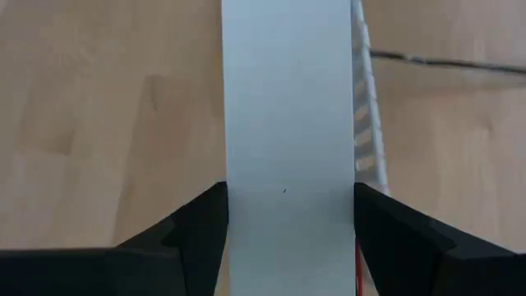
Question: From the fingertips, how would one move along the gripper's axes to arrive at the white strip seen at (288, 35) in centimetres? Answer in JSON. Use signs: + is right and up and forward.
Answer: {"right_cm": -0.2, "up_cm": 6.1, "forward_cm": 1.7}

